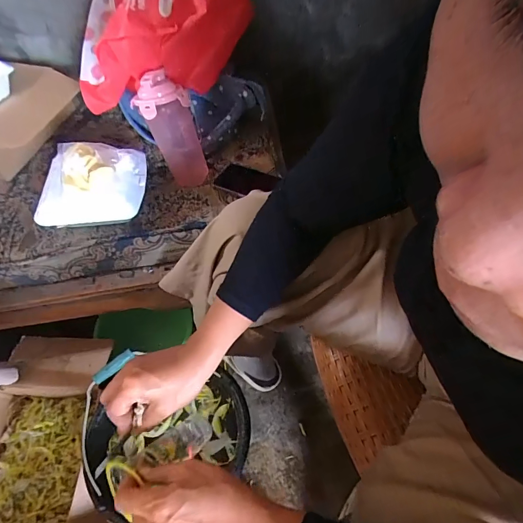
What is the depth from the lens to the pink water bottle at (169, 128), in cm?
68.4
